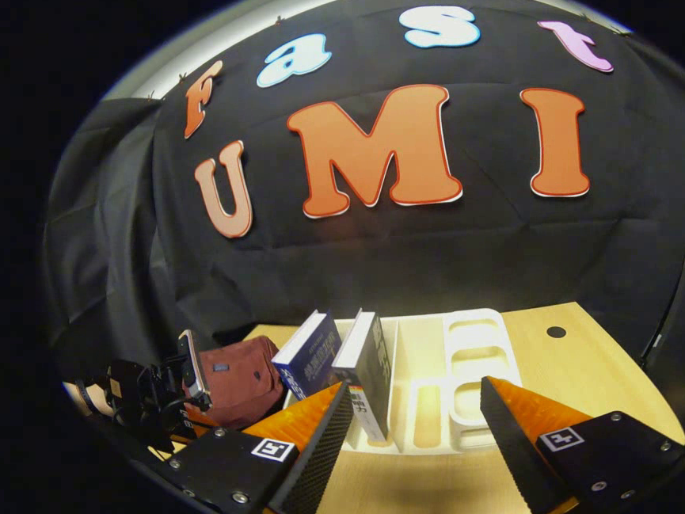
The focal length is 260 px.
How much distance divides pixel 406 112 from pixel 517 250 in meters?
0.43

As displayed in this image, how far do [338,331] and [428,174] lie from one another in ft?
1.34

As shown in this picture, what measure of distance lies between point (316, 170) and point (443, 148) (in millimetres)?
284

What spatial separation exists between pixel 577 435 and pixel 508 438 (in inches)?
1.45

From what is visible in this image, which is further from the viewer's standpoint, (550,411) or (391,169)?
(391,169)

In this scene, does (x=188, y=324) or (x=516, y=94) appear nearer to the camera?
(x=516, y=94)

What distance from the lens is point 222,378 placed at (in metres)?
0.50

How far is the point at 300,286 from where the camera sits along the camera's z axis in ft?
2.43

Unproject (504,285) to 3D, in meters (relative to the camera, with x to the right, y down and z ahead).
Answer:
(0.409, 0.079, 0.555)

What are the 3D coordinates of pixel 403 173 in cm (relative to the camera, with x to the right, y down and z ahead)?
(11.9, -19.9, 49.7)

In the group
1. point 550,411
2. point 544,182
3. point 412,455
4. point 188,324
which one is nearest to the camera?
point 550,411

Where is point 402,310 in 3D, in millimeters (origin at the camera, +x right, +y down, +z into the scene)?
(164, 169, 678)

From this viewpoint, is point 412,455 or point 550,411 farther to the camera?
point 412,455

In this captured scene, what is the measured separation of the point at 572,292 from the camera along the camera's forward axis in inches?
19.31

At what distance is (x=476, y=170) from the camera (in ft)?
1.45

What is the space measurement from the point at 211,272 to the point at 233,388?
51.9 centimetres

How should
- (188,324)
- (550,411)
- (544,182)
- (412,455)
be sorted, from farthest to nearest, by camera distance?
(188,324)
(544,182)
(412,455)
(550,411)

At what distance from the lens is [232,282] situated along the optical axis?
836 millimetres

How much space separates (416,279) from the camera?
615mm

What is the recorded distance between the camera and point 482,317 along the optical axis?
1.237ft

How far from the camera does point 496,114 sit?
0.37 meters

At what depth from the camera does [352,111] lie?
0.47 metres

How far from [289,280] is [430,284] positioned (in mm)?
402
